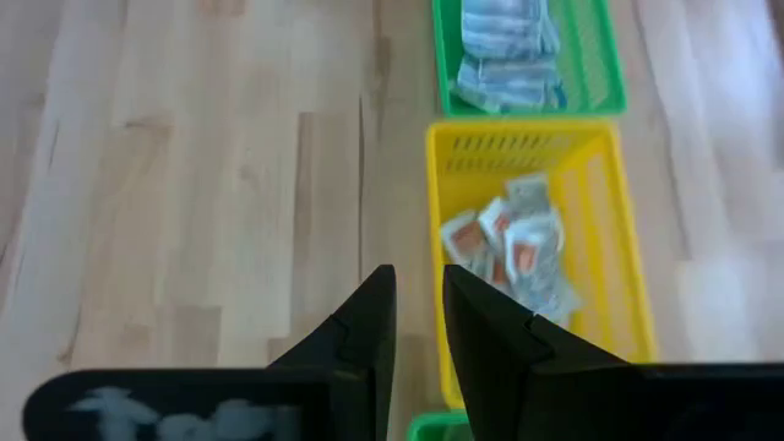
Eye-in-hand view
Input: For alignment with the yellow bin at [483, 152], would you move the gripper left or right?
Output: Right, I think.
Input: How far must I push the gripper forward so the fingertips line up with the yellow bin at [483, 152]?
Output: 158 mm from the fingertips.
